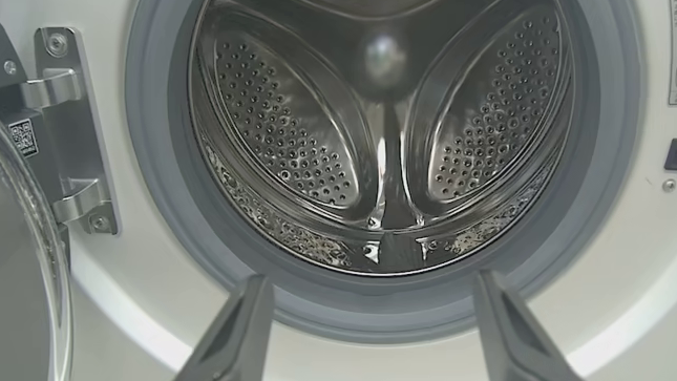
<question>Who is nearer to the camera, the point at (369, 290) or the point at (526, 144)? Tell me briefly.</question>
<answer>That's the point at (526, 144).</answer>
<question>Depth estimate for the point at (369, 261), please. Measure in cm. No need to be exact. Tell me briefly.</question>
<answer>That's 40cm.</answer>
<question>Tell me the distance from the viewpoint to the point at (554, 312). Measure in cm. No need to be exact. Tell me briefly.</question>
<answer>38cm or so.</answer>
